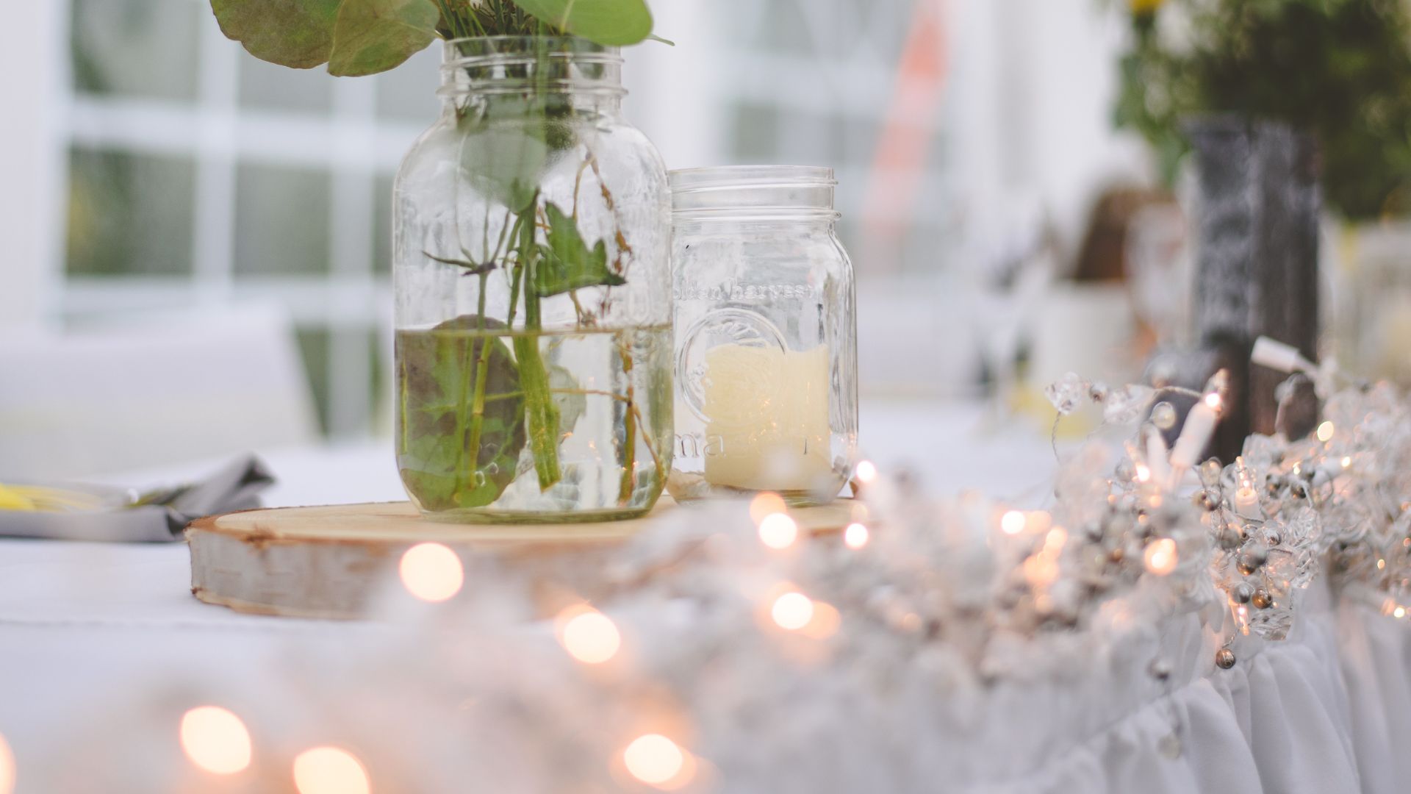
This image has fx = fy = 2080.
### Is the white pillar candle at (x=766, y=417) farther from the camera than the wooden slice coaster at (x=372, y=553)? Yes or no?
yes

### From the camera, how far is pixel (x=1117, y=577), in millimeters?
660mm

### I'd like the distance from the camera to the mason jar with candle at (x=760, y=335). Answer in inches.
30.7in

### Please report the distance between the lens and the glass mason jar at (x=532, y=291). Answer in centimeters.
70.9cm

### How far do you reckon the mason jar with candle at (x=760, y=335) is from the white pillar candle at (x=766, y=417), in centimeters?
3.1cm

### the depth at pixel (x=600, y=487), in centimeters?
72.6cm

